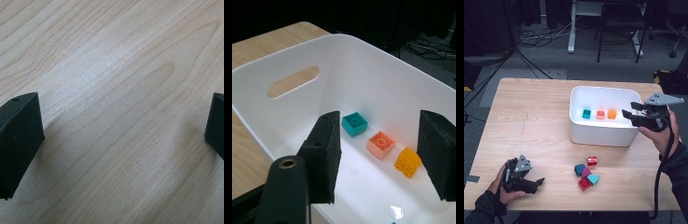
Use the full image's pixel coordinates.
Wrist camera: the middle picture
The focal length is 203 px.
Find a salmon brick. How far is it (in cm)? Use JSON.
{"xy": [380, 144], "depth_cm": 31.4}
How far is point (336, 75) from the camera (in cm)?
32.1
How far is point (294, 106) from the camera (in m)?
0.300
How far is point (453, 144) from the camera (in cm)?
7.1
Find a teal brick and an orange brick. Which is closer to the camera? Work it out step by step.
Teal brick: at (354, 124), depth ~ 33.0 cm
Orange brick: at (407, 162), depth ~ 28.4 cm
Depths: 28.4 < 33.0
Closer: orange brick
